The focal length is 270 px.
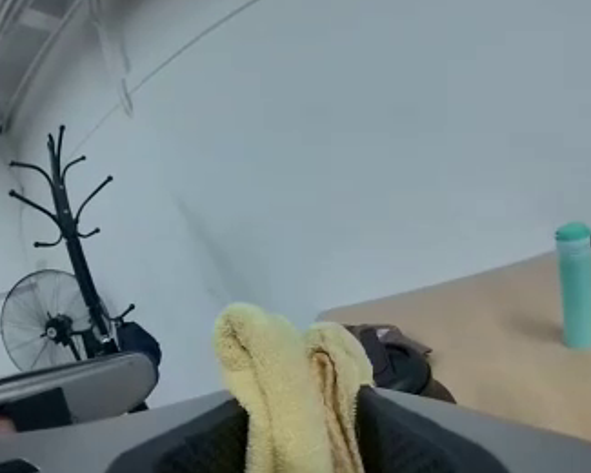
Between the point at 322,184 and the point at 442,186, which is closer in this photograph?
the point at 442,186

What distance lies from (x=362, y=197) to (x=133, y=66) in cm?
145.4

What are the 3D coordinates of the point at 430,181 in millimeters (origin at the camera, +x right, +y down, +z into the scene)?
(477, -202, 914)

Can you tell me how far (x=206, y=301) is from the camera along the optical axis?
54.08 inches

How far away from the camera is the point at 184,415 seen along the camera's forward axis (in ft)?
0.24

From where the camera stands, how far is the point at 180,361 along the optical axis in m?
1.54

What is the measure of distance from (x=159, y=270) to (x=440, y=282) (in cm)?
140.3

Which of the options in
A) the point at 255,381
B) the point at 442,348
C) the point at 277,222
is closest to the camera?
the point at 255,381

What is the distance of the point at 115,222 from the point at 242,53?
120.5cm

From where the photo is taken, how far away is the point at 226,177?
120.6 cm

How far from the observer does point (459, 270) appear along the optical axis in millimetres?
918

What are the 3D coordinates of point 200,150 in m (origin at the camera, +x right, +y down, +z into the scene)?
(-0.439, -0.403, 1.231)

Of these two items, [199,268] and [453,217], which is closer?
[453,217]

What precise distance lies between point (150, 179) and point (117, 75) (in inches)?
26.95

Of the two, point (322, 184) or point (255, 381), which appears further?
point (322, 184)

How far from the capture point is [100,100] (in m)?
1.44

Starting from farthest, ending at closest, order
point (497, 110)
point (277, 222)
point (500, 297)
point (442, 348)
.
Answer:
point (277, 222) > point (497, 110) > point (500, 297) > point (442, 348)

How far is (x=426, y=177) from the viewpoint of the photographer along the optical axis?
91.7 centimetres

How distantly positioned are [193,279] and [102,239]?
799mm

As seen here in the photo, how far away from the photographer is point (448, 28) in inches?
31.30

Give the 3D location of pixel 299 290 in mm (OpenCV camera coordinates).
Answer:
(15, 231, 1171)

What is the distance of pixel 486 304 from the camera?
640 mm

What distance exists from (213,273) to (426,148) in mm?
1082
